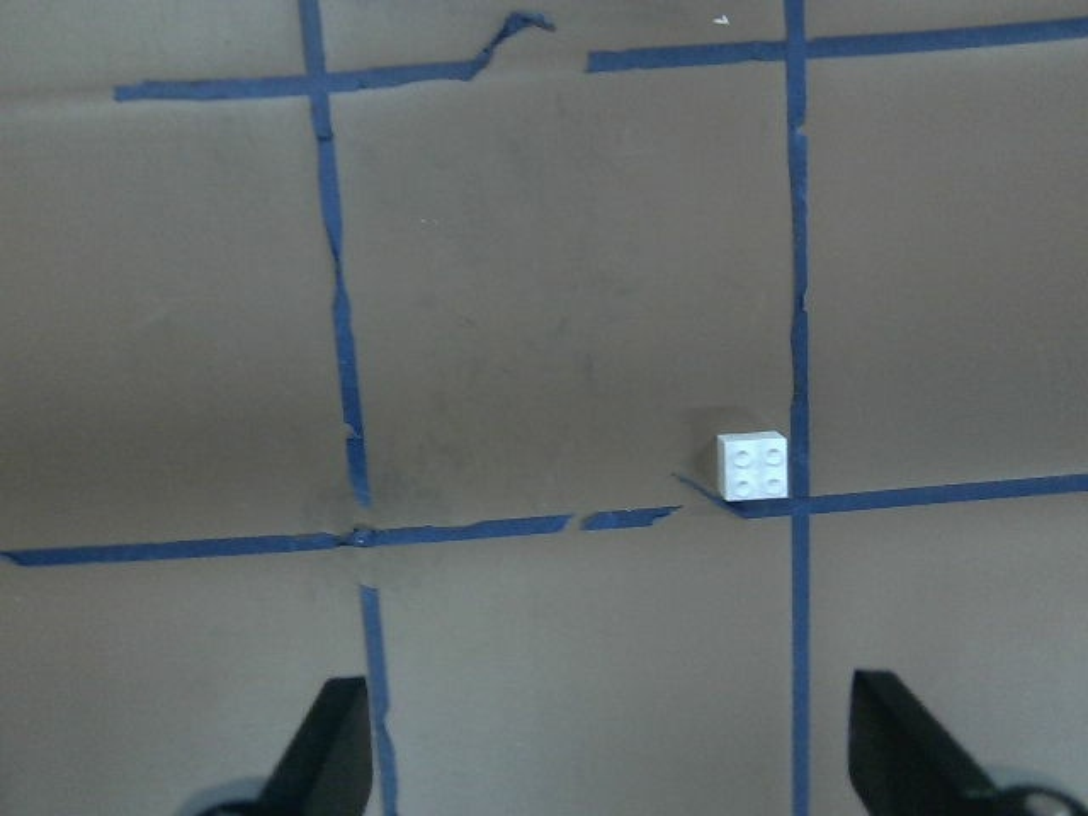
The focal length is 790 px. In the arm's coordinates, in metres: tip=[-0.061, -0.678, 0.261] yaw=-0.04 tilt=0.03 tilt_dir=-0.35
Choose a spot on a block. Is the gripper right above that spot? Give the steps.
Block: at (753, 459)
Going straight down, the gripper lands at: (556, 455)
Error right in the picture ≈ 0.100 m
Error up in the picture ≈ -0.001 m
Picture right, in the arm's axes = (cos(yaw), sin(yaw)) = (cos(-0.04), sin(-0.04)) = (0.999, -0.040)
Picture up, in the arm's axes = (-sin(yaw), cos(yaw)) = (0.040, 0.999)
Move = error right · picture right + error up · picture up = 0.100 · (0.999, -0.040) + (-0.001) · (0.040, 0.999) = (0.100, -0.005) m
New position = tip + move = (-0.061, -0.678) + (0.100, -0.005) = (0.039, -0.683) m
Distance to move = √(0.100² + (-0.005)²) = 0.100 m
Lined up (within 0.02 m)? 0.100 ≥ 0.02, so no
